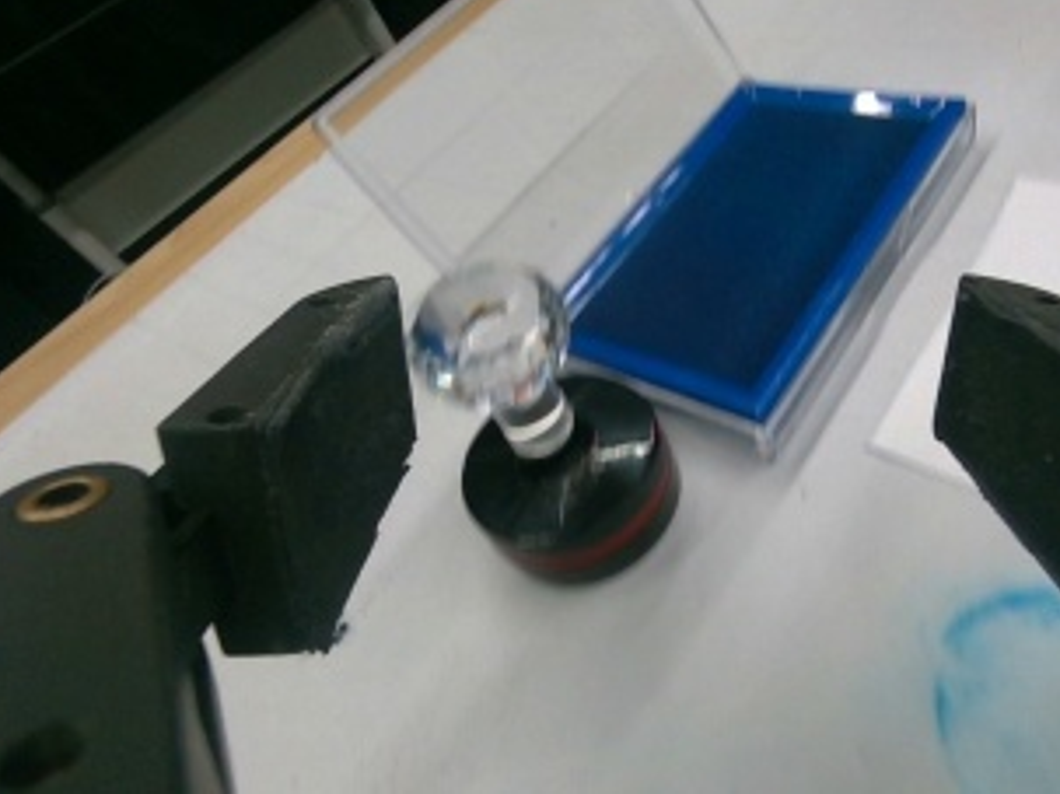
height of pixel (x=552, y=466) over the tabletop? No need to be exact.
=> 0.03 m
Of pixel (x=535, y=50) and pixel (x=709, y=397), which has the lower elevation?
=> pixel (x=709, y=397)
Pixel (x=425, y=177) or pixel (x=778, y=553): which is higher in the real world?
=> pixel (x=425, y=177)
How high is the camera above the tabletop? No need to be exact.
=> 0.17 m
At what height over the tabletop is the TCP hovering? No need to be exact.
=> 0.09 m
